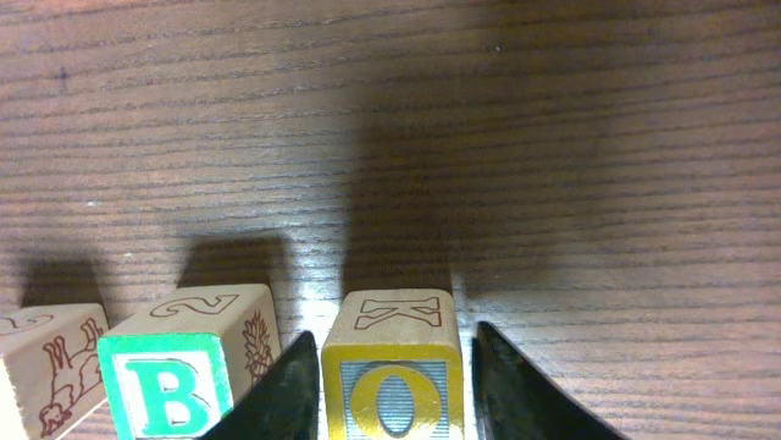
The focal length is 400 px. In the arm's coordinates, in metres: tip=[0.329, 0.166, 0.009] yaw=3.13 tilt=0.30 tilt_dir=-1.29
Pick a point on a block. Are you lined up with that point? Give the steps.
Block: at (392, 348)
Where the gripper would land: (385, 363)
Offset right in the image ≈ 0.002 m
Offset up in the image ≈ 0.010 m
Image right, in the arm's axes = (cos(yaw), sin(yaw)) = (cos(3.13), sin(3.13)) = (-1.000, 0.012)
Image up, in the arm's axes = (-sin(yaw), cos(yaw)) = (-0.012, -1.000)
Move = offset right × image right + offset up × image up = 0.002 × (-1.000, 0.012) + 0.010 × (-0.012, -1.000) = (-0.002, -0.010) m
Goal = tip + move = (0.329, 0.166) + (-0.002, -0.010) = (0.327, 0.156) m
Length of the move = √((-0.002)² + (-0.010)²) = 0.010 m
Lined up (within 0.02 m)? 0.010 < 0.02, so yes
